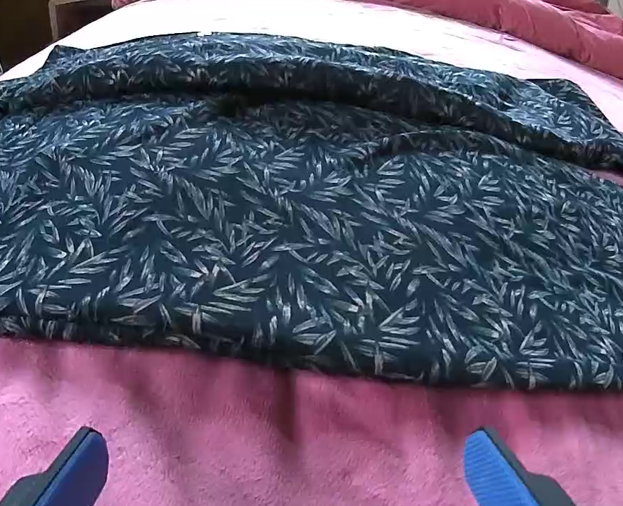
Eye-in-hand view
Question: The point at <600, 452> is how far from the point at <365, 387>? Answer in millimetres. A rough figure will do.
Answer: 113 millimeters

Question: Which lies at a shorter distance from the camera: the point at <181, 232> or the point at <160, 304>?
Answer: the point at <160, 304>

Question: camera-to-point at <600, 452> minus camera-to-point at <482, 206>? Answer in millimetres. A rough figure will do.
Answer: -90 millimeters

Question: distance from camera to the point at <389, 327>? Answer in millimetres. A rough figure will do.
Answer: 166 millimeters

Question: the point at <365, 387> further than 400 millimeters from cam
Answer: no

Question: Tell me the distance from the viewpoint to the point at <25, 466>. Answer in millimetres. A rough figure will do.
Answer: 118 millimeters

